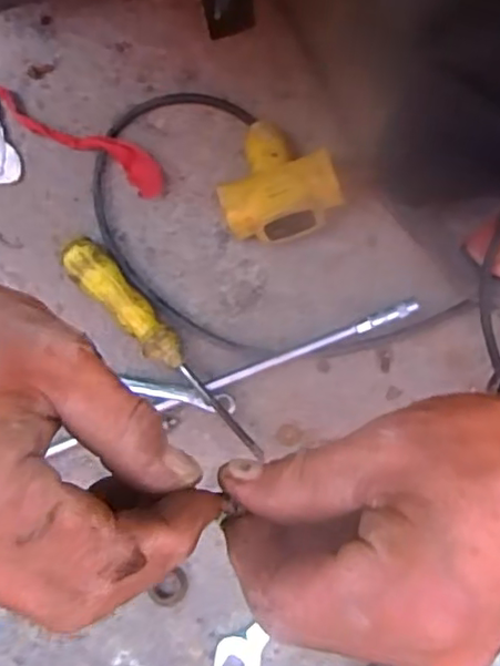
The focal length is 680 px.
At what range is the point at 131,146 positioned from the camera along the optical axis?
53.0cm

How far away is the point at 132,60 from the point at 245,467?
41.9 centimetres

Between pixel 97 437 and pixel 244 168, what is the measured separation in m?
0.349

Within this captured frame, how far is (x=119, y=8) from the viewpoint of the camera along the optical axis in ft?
1.819

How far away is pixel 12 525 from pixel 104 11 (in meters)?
0.491

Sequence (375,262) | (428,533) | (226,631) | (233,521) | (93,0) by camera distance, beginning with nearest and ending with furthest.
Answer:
(428,533), (233,521), (226,631), (375,262), (93,0)

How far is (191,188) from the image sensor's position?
20.75 inches

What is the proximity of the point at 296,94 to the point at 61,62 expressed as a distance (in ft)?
0.629

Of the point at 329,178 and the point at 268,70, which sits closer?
the point at 329,178

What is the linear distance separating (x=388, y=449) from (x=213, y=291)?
0.311 metres

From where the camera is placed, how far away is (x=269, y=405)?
0.485m

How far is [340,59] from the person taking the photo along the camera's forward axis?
1.734 feet

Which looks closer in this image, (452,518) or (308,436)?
(452,518)

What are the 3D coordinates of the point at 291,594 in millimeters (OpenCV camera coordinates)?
(12, 75, 198)

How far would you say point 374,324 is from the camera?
1.573 feet

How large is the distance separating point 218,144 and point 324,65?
0.343 feet

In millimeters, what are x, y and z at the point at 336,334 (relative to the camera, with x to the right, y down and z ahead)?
(62, 1, 486)

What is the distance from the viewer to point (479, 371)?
1.581 feet

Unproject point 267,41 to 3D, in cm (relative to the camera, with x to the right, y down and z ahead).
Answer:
(1.4, -23.3, 53.9)

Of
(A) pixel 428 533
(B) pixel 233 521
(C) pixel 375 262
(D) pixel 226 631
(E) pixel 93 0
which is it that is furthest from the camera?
(E) pixel 93 0

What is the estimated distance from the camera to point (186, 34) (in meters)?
0.547

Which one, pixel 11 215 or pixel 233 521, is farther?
pixel 11 215

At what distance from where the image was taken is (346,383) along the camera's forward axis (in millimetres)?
486
